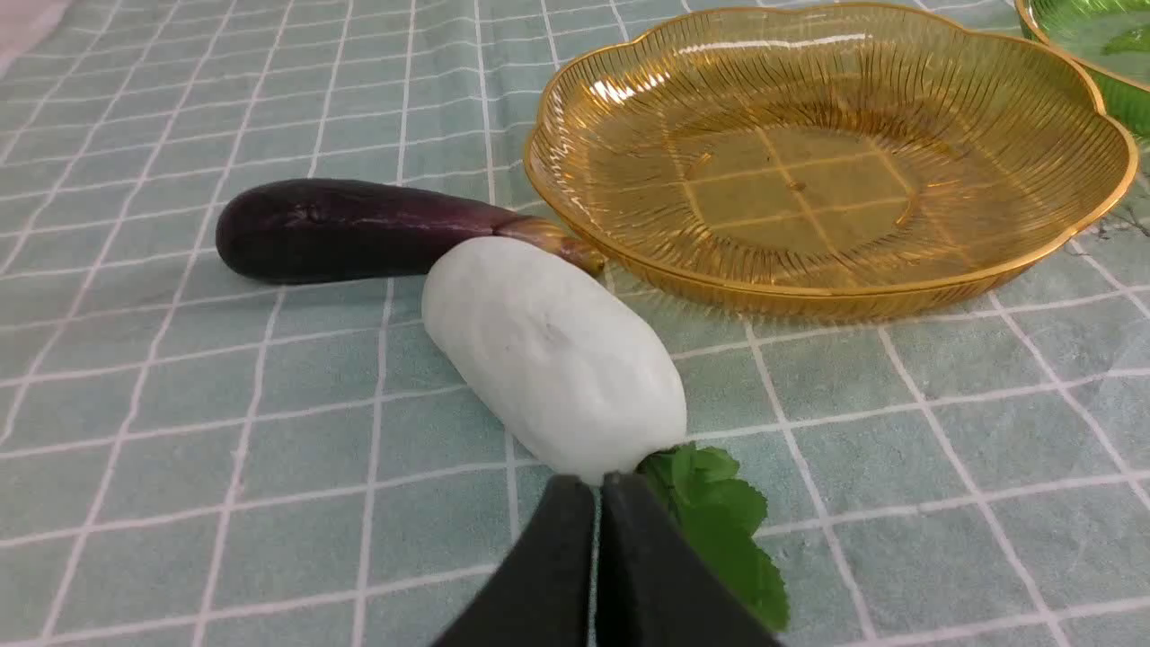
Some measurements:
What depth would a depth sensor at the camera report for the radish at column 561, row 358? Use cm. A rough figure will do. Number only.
25

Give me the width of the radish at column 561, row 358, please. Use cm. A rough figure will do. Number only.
5

